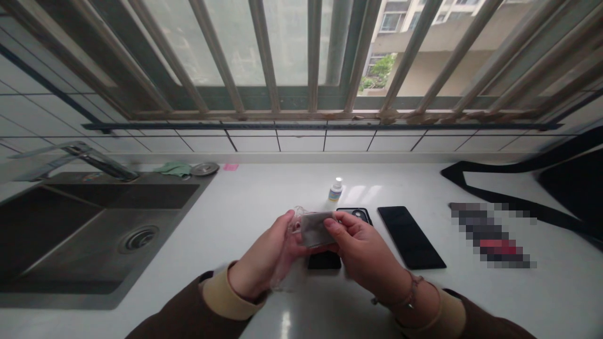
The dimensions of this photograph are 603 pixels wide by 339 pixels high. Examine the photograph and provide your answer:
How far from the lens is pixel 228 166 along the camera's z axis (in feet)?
1.782

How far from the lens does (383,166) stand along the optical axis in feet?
1.673

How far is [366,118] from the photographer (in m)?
0.414

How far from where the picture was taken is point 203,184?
46.6 cm

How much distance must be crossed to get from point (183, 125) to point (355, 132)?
1.666 ft

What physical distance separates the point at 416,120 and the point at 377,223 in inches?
15.11

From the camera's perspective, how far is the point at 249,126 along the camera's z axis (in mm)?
439

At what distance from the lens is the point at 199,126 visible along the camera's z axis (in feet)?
1.444

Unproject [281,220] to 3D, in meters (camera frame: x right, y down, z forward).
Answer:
(-0.040, 0.107, 0.242)

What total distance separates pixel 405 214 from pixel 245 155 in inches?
20.74

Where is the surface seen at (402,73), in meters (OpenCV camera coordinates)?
(0.218, -0.292, 0.341)

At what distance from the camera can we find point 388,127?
0.438 metres

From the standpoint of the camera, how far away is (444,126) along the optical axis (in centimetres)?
43.9

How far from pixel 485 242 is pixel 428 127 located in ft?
1.301

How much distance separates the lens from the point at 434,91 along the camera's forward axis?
37.4cm

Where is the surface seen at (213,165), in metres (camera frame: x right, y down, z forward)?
(-0.321, -0.024, 0.526)

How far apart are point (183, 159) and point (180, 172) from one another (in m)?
0.066

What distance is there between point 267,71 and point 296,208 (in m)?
0.400
